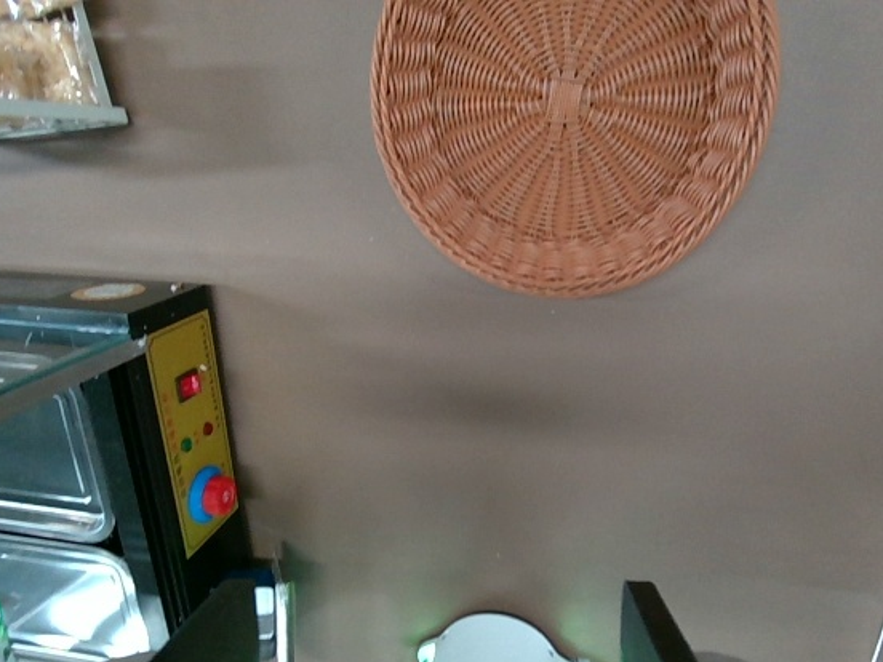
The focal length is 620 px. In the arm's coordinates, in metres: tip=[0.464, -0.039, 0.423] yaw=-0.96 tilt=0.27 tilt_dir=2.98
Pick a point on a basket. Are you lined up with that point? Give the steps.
Basket: pixel (567, 143)
Where the gripper would land: (559, 297)
Error right in the picture: about -0.001 m
Error up in the picture: about 0.119 m
Picture right, in the arm's axes = (cos(yaw), sin(yaw)) = (cos(-0.96), sin(-0.96)) = (0.574, -0.819)
Picture up, in the arm's axes = (-sin(yaw), cos(yaw)) = (0.819, 0.574)
Move = error right * picture right + error up * picture up = -0.001 * (0.574, -0.819) + 0.119 * (0.819, 0.574) = (0.097, 0.069) m
New position = tip + move = (0.464, -0.039) + (0.097, 0.069) = (0.561, 0.030) m
Distance to move = sqrt(0.097^2 + 0.069^2) = 0.119 m
Lined up (within 0.02 m)? 0.119 >= 0.02, so no
